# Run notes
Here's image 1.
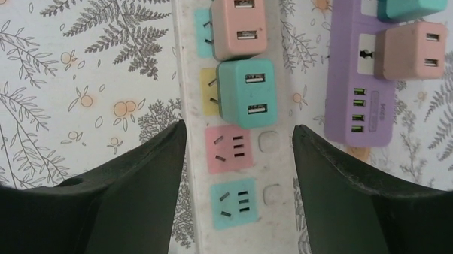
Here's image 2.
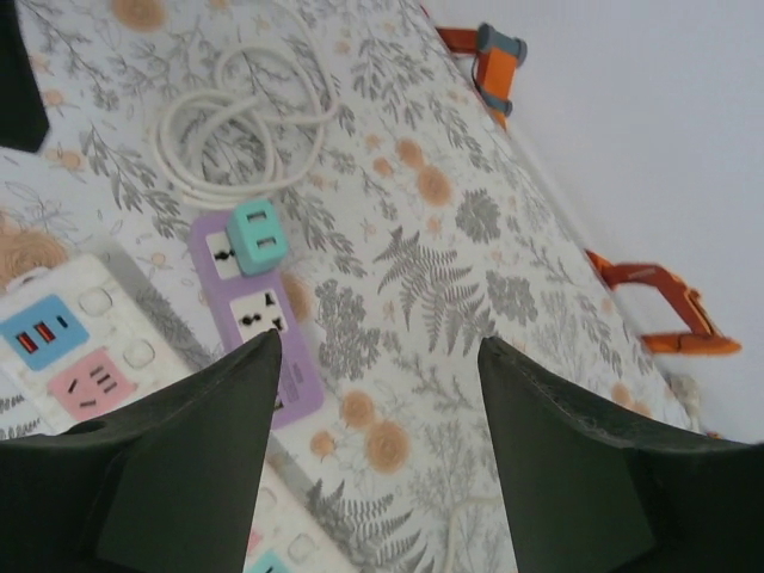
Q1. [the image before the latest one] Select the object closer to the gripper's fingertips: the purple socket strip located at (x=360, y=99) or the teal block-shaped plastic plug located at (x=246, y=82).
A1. teal block-shaped plastic plug

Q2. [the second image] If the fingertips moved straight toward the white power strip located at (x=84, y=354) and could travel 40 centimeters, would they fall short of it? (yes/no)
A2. No

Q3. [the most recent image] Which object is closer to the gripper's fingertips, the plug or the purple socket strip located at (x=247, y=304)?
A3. plug

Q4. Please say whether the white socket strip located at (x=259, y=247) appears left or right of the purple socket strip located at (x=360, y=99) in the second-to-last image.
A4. left

